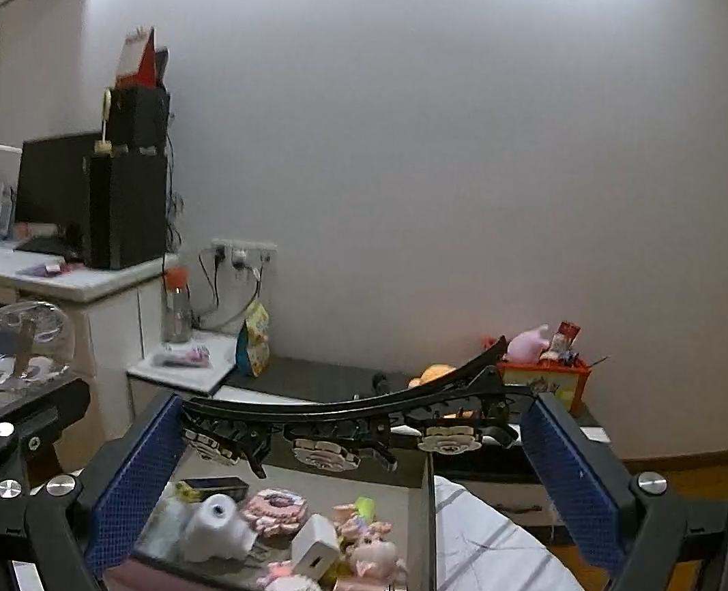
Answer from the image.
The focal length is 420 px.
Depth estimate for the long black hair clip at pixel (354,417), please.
The range from the camera to the long black hair clip at pixel (354,417) is 103 millimeters.
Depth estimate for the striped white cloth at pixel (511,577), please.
The range from the camera to the striped white cloth at pixel (511,577) is 296 millimeters.
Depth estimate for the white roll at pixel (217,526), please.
The range from the camera to the white roll at pixel (217,526) is 280 millimeters.
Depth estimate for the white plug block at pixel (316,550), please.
The range from the camera to the white plug block at pixel (316,550) is 277 millimeters.
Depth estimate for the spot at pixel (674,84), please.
The range from the camera to the spot at pixel (674,84) is 1089 millimeters.
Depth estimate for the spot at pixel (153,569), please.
The range from the camera to the spot at pixel (153,569) is 230 millimeters.
